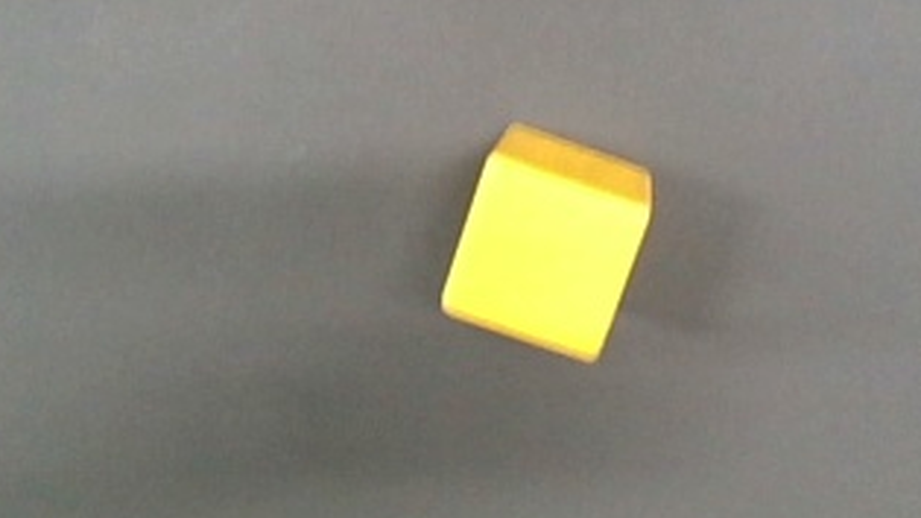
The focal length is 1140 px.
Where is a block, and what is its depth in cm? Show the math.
Position in the image: (548, 247)
Edge pixels: (467, 215), (633, 270)
Size in the image = sqrt((633 - 467)^2 + (270 - 215)^2) = 175 px
True size: about 5.1 cm
Depth = focal length * true size / size in the image = 1140 * 5.1 / 175 = 33.2 cm
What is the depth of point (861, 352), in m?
0.381
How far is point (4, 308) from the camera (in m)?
0.394
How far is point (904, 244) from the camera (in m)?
0.372
